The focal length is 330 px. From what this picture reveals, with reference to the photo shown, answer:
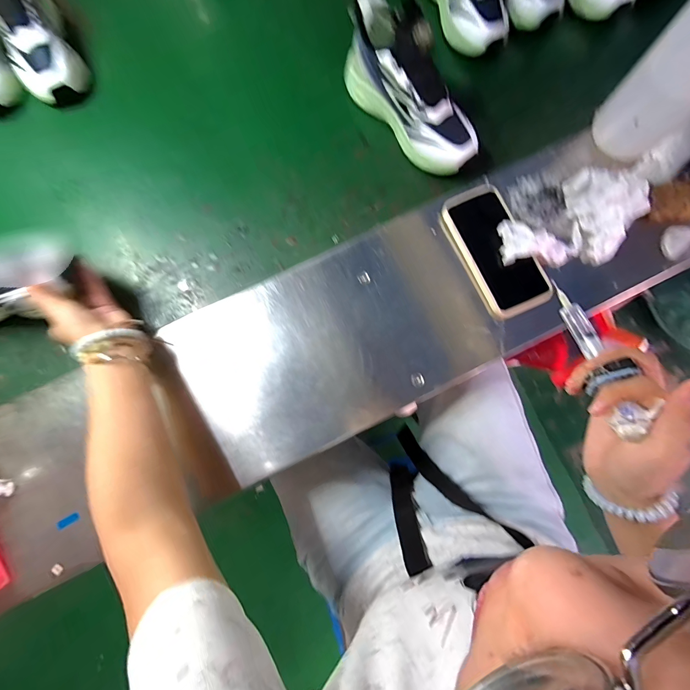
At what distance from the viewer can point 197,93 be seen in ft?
1.784

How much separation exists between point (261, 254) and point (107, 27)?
20.08 inches

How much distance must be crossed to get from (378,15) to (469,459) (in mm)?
624

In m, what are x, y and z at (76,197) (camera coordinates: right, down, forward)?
(-0.411, -0.225, 0.498)

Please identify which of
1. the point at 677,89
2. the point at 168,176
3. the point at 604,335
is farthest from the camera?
the point at 604,335

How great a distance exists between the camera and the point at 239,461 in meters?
0.406

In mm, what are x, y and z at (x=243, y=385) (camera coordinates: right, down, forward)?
(-133, 54, 426)

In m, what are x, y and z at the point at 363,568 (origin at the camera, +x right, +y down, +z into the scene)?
(0.025, 0.306, 0.446)

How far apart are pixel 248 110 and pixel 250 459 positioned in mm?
538

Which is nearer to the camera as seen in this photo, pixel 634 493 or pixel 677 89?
pixel 634 493

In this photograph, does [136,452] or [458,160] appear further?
[458,160]

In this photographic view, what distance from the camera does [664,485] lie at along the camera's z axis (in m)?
0.249

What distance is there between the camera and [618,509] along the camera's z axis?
0.277 meters

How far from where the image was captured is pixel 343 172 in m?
0.507

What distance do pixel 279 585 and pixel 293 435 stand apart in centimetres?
79.2

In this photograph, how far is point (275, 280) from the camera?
0.450m

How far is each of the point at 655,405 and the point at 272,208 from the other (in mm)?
495

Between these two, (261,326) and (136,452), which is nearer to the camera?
(136,452)

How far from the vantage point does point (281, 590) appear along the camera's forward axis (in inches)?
36.97

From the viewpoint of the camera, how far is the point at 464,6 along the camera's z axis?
1.730 feet

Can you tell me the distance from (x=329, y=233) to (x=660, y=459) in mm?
435

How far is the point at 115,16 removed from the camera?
568 mm

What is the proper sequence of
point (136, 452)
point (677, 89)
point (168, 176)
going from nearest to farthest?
point (136, 452) → point (677, 89) → point (168, 176)
